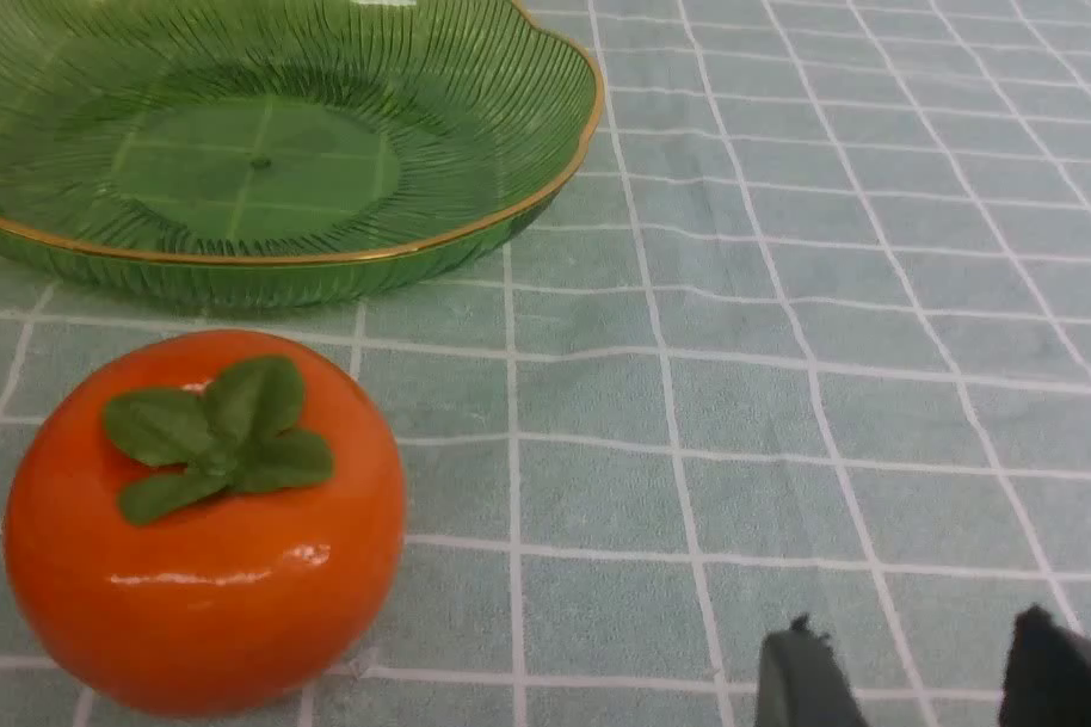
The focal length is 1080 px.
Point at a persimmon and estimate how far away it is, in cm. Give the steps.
Position in the image: (205, 537)
Opposite edges: (20, 606), (395, 441)
Size in the image = sqrt((395 - 20)^2 + (606 - 441)^2) = 410 px
True size: about 8.1 cm
Distance from the camera = focal length * true size / size in the image = 1080 * 8.1 / 410 = 21.3 cm
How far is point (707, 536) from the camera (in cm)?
29.0
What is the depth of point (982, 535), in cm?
29.9
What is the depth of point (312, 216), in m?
0.38
